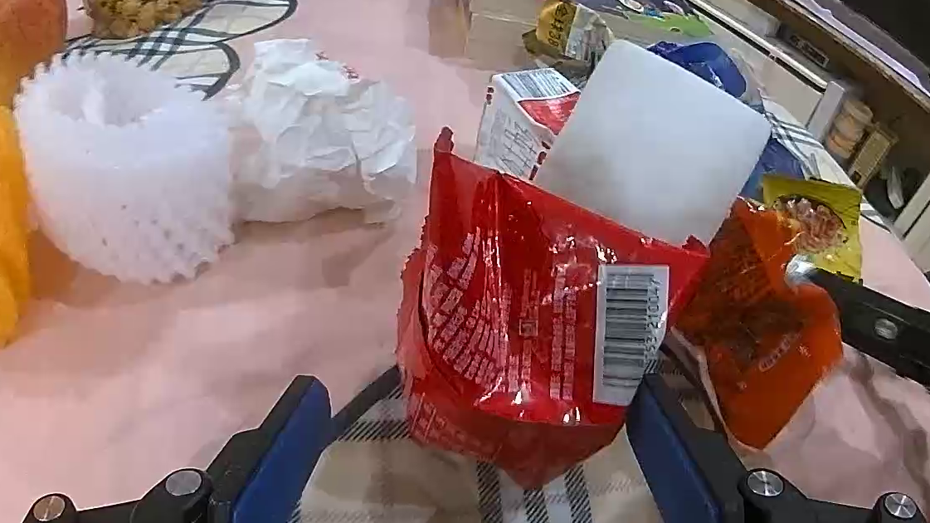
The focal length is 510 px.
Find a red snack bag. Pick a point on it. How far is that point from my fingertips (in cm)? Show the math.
Where the fingertips would meet: at (473, 383), depth: about 13.1 cm
Red snack bag: at (537, 307), depth: about 10.6 cm
Ahead = object depth - fingertip depth = 10.6 - 13.1 = -2.5 cm
Right of the fingertips: about 1.3 cm
Down from the fingertips: about -2.3 cm
Total distance = sqrt(ahead^2 + right^2 + down^2) = sqrt((-2.5)^2 + 1.3^2 + (-2.3)^2) = 3.6 cm
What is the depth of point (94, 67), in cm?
12.0
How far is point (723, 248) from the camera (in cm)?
13.2
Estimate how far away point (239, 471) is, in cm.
7.5
